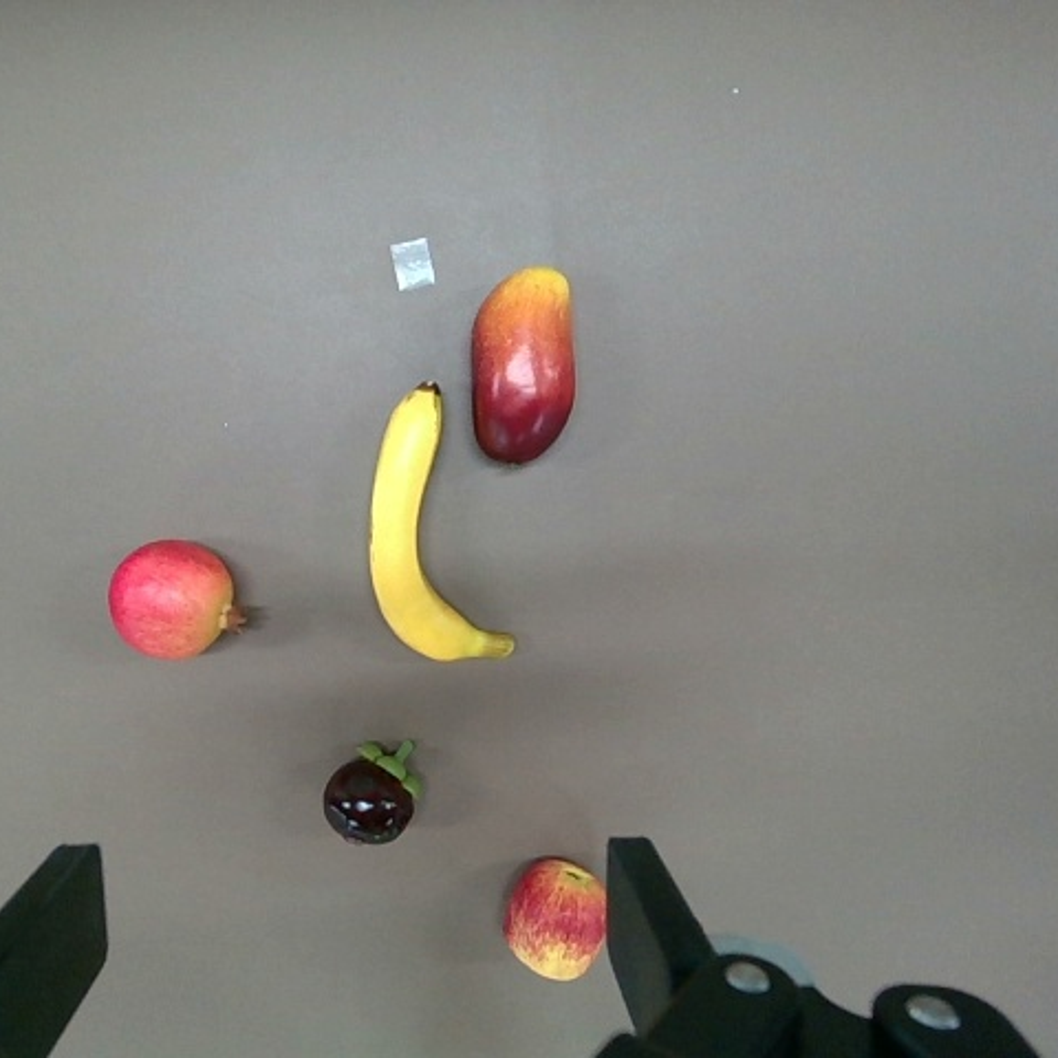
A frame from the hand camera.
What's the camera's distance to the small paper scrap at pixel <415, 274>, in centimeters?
55.6 cm
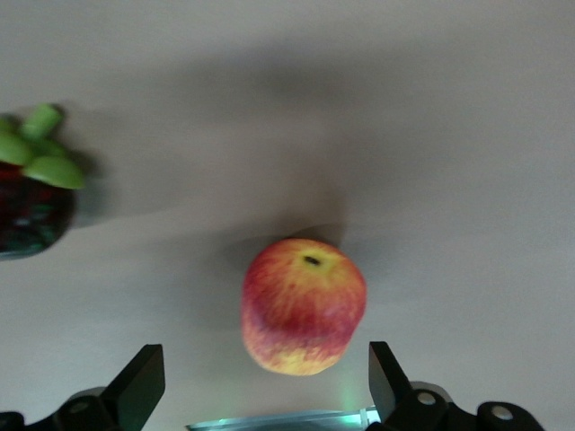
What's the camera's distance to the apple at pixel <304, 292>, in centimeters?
16.7 cm
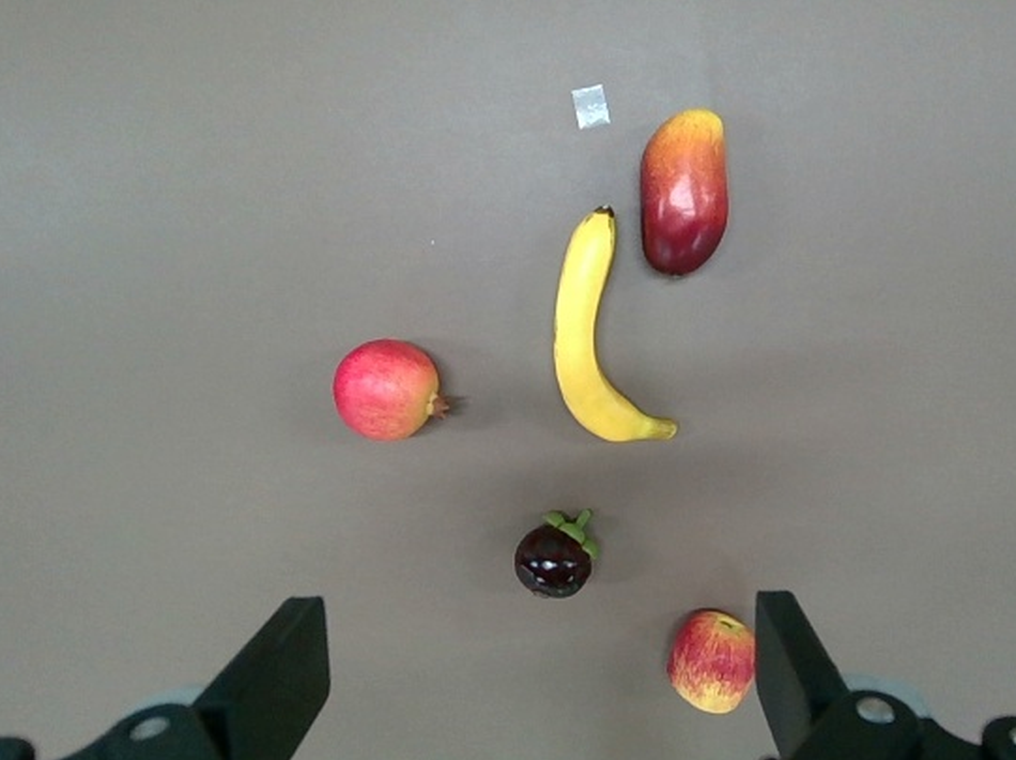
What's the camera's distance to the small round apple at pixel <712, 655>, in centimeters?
56.7 cm
